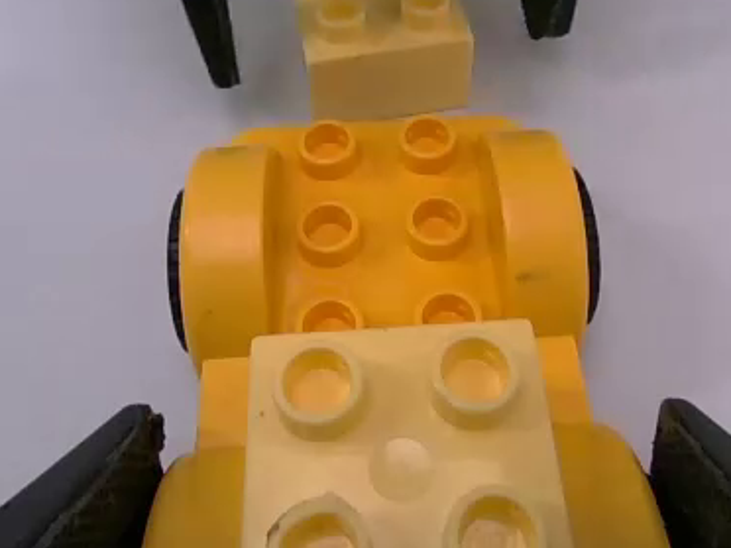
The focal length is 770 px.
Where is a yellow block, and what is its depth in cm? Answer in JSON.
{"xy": [425, 219], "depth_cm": 11.9}
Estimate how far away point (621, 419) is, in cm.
11.9
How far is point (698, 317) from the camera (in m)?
0.13
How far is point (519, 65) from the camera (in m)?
0.17
